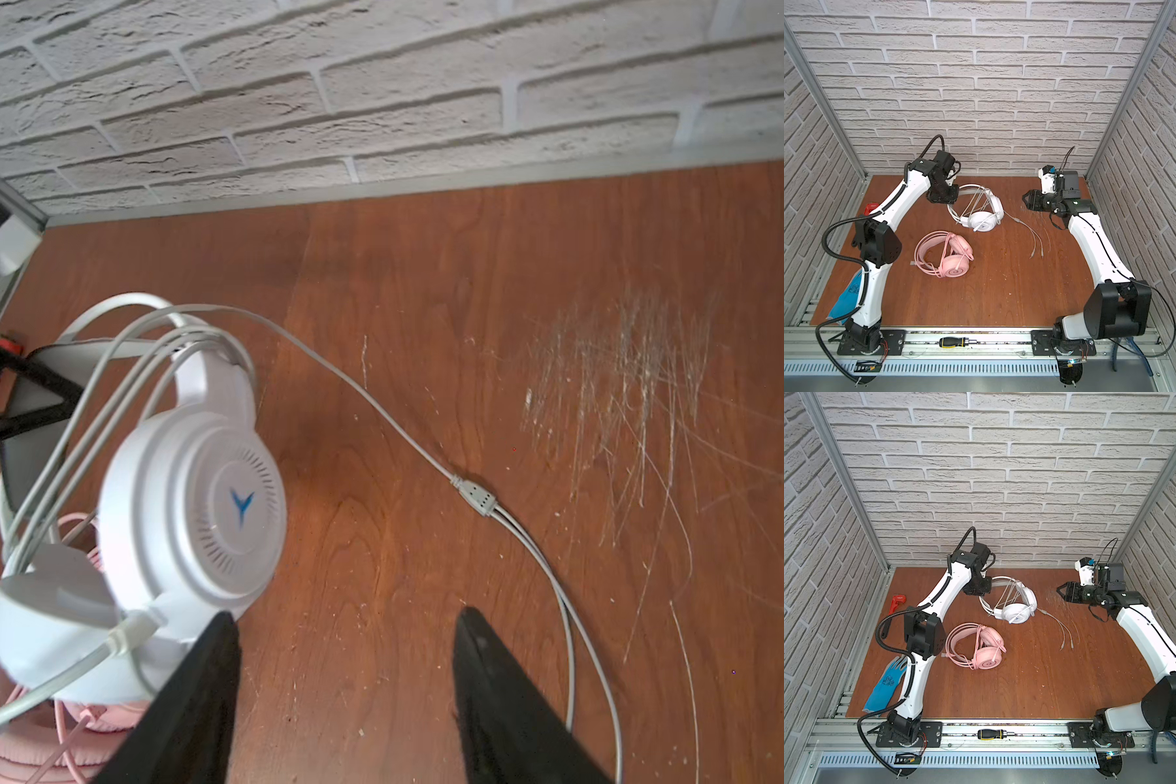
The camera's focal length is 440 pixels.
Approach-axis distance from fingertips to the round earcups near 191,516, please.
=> 75 mm
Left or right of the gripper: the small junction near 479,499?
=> right
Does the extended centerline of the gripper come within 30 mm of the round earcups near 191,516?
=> no
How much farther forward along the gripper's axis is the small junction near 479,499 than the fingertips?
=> 193 mm
